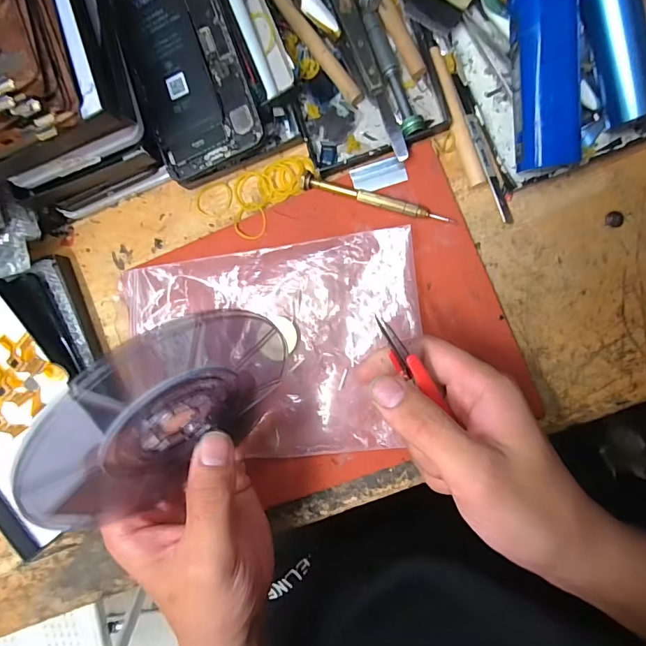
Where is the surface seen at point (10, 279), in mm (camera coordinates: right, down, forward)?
(-232, -32, 322)

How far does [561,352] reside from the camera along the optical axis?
28.2 centimetres

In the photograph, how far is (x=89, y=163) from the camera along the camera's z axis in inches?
11.46

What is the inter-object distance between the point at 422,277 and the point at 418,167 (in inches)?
3.06

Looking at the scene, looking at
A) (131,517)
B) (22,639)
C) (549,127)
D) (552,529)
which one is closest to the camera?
(552,529)

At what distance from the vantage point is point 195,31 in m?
0.287

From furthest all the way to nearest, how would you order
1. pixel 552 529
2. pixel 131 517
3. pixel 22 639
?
1. pixel 22 639
2. pixel 131 517
3. pixel 552 529

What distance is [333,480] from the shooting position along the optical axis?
30.3 cm

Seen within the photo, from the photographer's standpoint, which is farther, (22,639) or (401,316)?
(22,639)

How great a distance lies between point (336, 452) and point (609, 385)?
188 millimetres

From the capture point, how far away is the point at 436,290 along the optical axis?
292 millimetres

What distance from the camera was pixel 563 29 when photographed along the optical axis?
237 mm

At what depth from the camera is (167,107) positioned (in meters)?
0.298

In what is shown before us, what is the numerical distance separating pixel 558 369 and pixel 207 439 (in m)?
0.228

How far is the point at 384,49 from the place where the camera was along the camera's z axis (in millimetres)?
288

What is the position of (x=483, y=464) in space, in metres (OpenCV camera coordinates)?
(0.071, 0.062, 0.185)

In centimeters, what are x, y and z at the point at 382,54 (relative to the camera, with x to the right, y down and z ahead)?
(4.1, -18.3, 28.7)

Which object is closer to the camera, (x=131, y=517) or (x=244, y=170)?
(x=131, y=517)

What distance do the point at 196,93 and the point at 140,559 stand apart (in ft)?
0.941

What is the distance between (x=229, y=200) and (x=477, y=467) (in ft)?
0.820

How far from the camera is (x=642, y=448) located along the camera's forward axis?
76.9 centimetres

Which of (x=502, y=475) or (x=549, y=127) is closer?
(x=502, y=475)

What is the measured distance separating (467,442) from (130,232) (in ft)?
0.942
